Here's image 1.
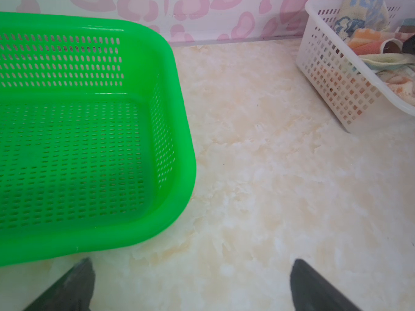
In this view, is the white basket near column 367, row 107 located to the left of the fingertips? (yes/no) no
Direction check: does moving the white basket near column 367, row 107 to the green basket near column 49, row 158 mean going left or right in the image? left
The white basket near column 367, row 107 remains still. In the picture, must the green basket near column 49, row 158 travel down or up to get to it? up
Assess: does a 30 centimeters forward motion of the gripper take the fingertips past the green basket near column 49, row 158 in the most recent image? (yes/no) yes
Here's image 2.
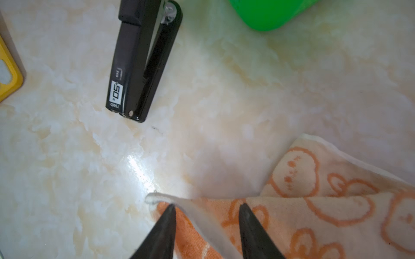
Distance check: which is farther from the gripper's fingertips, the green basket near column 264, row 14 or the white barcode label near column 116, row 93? the green basket
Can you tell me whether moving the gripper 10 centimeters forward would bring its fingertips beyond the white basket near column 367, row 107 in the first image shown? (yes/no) no
